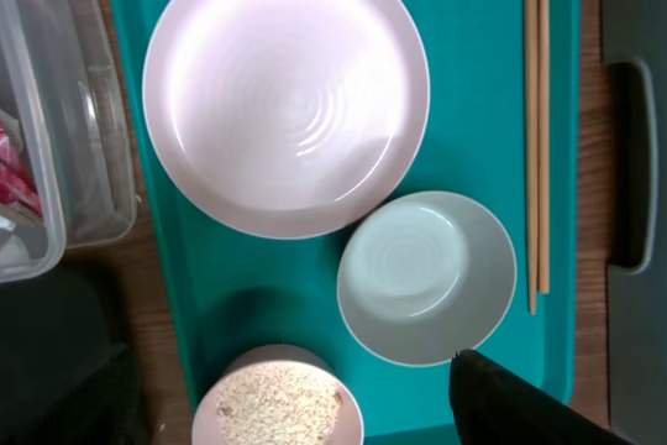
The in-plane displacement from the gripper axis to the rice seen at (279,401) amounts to 0.012 meters to the left and 0.192 meters down.
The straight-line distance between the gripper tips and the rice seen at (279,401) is 0.245 meters.
